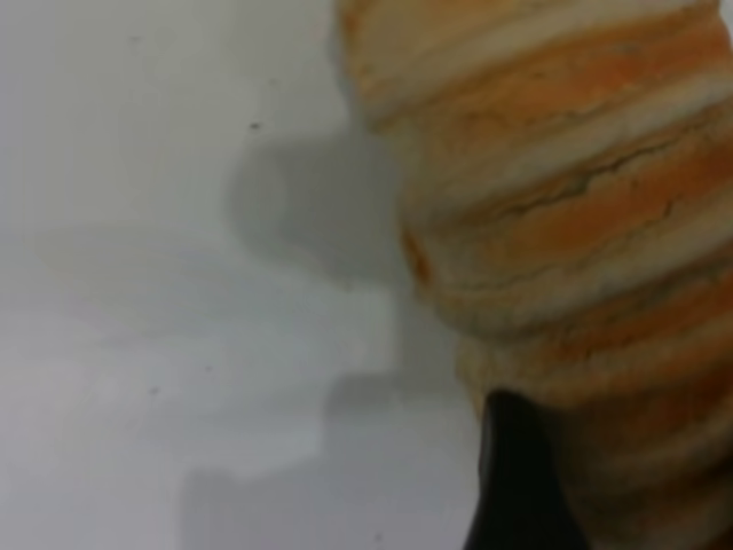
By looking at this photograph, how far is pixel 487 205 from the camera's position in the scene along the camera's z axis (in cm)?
11.4

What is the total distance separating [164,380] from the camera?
0.151m

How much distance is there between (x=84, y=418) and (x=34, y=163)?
55mm

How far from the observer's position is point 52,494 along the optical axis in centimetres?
15.0

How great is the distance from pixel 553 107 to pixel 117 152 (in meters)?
0.091

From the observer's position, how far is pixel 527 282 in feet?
0.368

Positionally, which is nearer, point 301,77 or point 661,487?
point 661,487

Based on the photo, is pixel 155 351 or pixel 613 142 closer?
pixel 613 142

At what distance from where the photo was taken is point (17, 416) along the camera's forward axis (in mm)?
150

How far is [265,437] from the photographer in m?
0.150

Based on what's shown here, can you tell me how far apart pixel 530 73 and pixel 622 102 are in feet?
0.050

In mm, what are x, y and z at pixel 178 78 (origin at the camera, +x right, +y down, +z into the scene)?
(-41, -43, 149)

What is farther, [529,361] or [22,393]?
[22,393]

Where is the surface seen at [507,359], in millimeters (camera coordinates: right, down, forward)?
(22, 13, 116)

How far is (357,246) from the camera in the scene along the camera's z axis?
15.0 centimetres

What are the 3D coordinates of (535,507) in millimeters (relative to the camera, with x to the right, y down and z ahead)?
(21, 29, 91)

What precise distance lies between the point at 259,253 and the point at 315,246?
1.2 cm

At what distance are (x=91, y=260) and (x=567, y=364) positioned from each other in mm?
100

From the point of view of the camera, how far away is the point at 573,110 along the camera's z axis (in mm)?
112

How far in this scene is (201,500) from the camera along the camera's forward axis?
15.0 cm

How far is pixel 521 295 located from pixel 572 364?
1.3 centimetres
